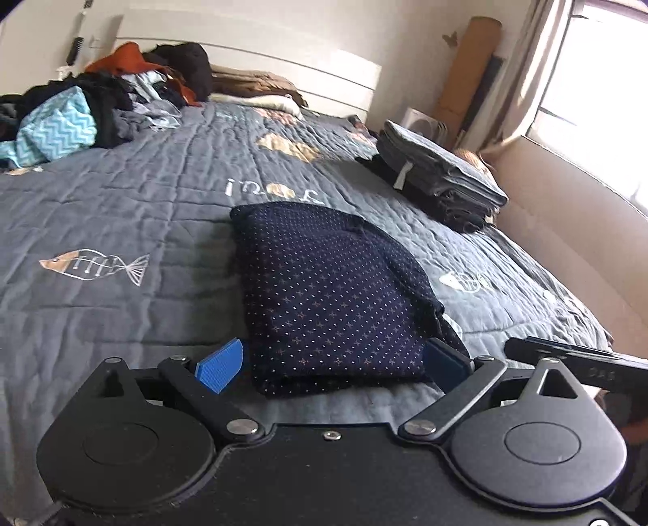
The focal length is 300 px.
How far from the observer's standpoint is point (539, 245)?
135.3 centimetres

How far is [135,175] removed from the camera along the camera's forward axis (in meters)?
0.414

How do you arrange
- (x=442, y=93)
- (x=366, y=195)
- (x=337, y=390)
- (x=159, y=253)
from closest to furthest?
(x=337, y=390), (x=159, y=253), (x=366, y=195), (x=442, y=93)

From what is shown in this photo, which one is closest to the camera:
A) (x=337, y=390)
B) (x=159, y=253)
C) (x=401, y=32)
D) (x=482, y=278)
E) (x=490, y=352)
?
(x=337, y=390)

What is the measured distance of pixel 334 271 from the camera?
29.3 centimetres

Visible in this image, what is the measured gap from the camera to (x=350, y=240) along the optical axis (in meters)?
0.372

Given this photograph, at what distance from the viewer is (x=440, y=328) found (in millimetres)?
299

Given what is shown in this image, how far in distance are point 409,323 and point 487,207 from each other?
0.661 m

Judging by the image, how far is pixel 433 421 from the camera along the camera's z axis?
63mm

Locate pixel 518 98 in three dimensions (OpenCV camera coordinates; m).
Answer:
(1.069, -0.979, 1.283)

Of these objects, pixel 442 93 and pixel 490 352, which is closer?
pixel 490 352

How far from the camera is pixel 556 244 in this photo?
126.5cm

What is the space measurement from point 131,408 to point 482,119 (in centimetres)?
206.5

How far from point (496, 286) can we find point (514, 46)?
1737 mm

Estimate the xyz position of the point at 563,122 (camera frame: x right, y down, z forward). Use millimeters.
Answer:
(1368, -867, 1235)

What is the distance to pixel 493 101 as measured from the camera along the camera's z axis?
58.74 inches

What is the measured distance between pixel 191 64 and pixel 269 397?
141.4cm

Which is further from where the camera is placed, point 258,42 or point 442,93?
point 442,93

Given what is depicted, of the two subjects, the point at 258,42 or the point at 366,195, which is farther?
the point at 258,42

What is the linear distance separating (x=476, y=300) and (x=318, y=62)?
1.710 metres

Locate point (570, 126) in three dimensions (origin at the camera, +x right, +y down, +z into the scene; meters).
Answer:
(1.389, -0.833, 1.200)

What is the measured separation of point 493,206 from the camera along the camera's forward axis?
0.796 m

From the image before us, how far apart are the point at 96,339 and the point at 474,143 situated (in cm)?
199.1
